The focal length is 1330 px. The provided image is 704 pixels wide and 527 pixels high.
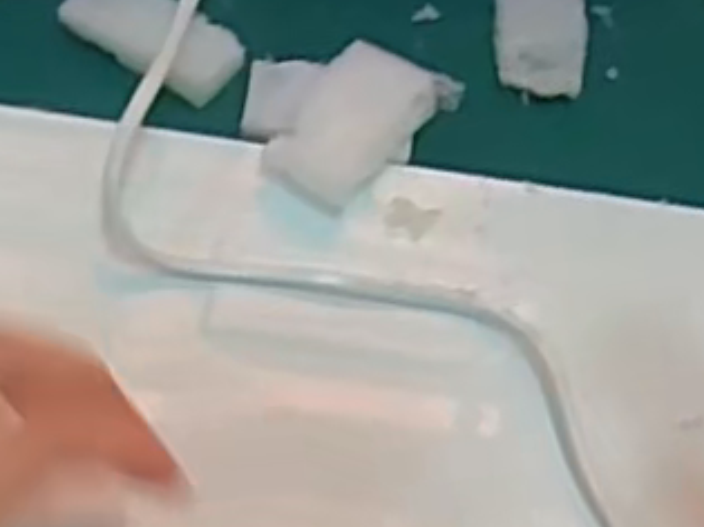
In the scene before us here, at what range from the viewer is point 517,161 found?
0.42m

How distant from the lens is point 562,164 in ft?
1.40

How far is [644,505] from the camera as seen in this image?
1.176 ft

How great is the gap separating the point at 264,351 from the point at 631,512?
101 millimetres

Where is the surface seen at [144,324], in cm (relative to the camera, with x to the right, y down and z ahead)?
(-5.7, 1.7, 36.1)

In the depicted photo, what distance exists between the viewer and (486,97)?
1.437 ft

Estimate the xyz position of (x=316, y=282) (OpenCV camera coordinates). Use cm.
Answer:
(-1.1, 0.5, 37.9)

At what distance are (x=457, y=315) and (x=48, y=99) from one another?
143 mm

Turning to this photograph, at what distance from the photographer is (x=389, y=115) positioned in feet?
1.31

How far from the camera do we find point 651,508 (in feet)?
1.18

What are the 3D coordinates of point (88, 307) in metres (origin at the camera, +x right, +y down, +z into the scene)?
(-0.072, 0.012, 0.361)

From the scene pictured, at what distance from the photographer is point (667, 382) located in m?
0.38

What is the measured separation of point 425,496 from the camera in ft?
1.14

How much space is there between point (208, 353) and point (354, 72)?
10.0 cm

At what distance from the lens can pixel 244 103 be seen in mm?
413
